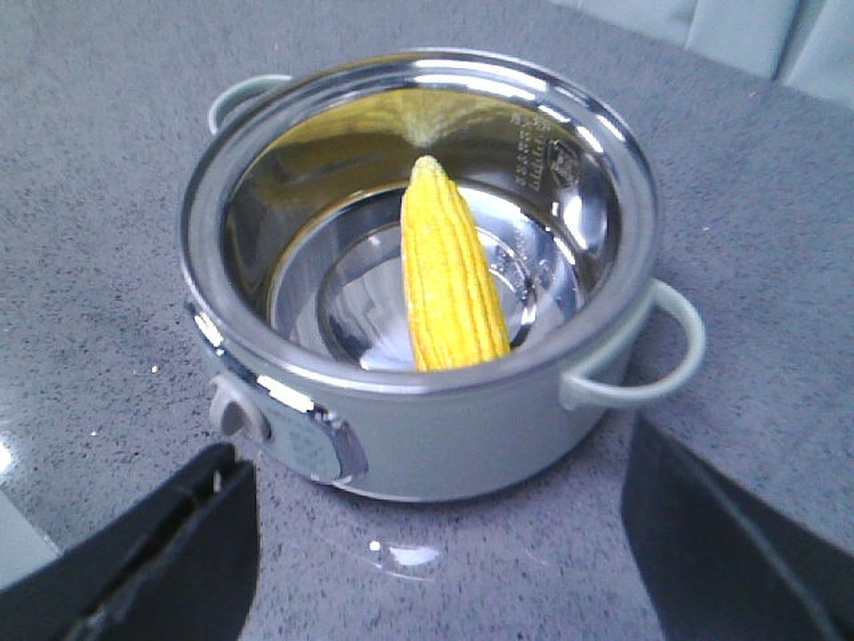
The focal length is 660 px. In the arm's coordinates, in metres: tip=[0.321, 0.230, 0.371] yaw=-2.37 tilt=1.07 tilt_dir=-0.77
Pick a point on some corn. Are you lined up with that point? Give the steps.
Corn: at (458, 327)
Going straight down, the gripper lands: below the image
Error right in the image ≈ 0.005 m
Error up in the image ≈ 0.153 m
Image right, in the arm's axes = (cos(yaw), sin(yaw)) = (cos(-2.37), sin(-2.37)) = (-0.717, -0.697)
Image up, in the arm's axes = (-sin(yaw), cos(yaw)) = (0.697, -0.717)
Move = error right × image right + error up × image up = 0.005 × (-0.717, -0.697) + 0.153 × (0.697, -0.717) = (0.103, -0.113) m
New position = tip + move = (0.321, 0.230) + (0.103, -0.113) = (0.424, 0.117) m
Length of the move = √(0.103² + (-0.113)²) = 0.153 m
Lined up (within 0.02 m)? 0.153 ≥ 0.02, so no
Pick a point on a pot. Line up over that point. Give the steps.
Pot: at (291, 233)
Going straight down, the gripper lands: below the image
Error right in the image ≈ -0.095 m
Error up in the image ≈ 0.247 m
Image right, in the arm's axes = (cos(yaw), sin(yaw)) = (cos(-2.37), sin(-2.37)) = (-0.717, -0.697)
Image up, in the arm's axes = (-sin(yaw), cos(yaw)) = (0.697, -0.717)
Move = error right × image right + error up × image up = -0.095 × (-0.717, -0.697) + 0.247 × (0.697, -0.717) = (0.240, -0.111) m
New position = tip + move = (0.321, 0.230) + (0.240, -0.111) = (0.561, 0.119) m
Length of the move = √(0.240² + (-0.111)²) = 0.264 m
Lined up to begin with (within 0.02 m)? 0.264 ≥ 0.02, so no
